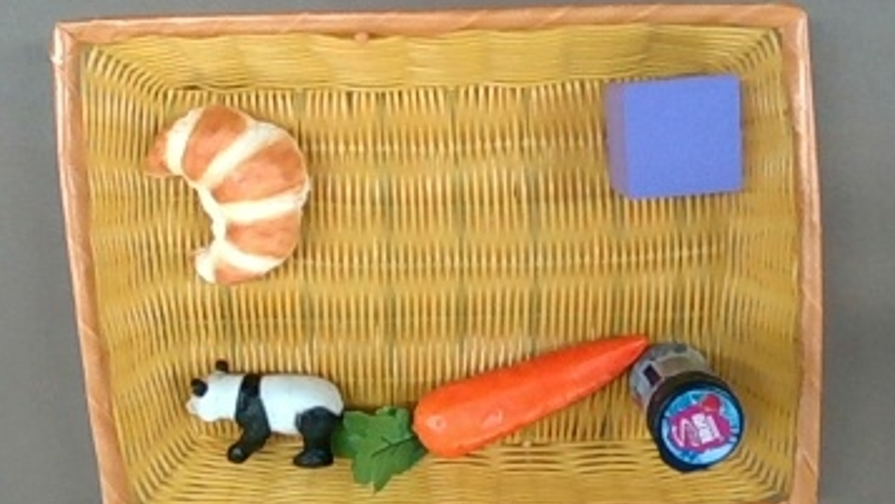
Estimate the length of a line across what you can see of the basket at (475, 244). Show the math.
Actual span ≈ 39.6 cm
Edge pixels: (75, 282), (819, 262)
Span in pixels = √((819 - 75)² + (282 - 262)²) = 744 px
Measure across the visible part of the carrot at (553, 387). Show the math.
Actual span ≈ 13.0 cm
Edge pixels: (417, 431), (632, 362)
Span in pixels = √((632 - 417)² + (431 - 362)²) = 226 px
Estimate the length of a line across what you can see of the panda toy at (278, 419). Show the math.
Actual span ≈ 8.4 cm
Edge pixels: (190, 405), (333, 429)
Span in pixels = √((333 - 190)² + (429 - 405)²) = 145 px
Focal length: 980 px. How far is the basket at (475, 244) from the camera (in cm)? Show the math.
Depth = focal length · actual span / span in pixels = 980 · 39.6 / 744 = 52.2 cm
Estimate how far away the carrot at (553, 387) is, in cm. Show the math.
Depth = focal length · actual span / span in pixels = 980 · 13.0 / 226 = 56.4 cm
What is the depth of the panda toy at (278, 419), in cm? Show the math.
Depth = focal length · actual span / span in pixels = 980 · 8.4 / 145 = 56.8 cm
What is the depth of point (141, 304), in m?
0.560
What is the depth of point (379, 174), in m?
0.573
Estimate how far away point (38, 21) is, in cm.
56.7
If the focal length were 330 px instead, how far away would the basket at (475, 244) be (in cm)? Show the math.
Depth = focal length · actual span / span in pixels = 330 · 39.6 / 744 = 17.6 cm
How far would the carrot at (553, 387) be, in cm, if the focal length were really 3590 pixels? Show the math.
Depth = focal length · actual span / span in pixels = 3590 · 13.0 / 226 = 206.5 cm
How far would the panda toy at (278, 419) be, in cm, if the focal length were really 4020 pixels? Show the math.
Depth = focal length · actual span / span in pixels = 4020 · 8.4 / 145 = 232.9 cm
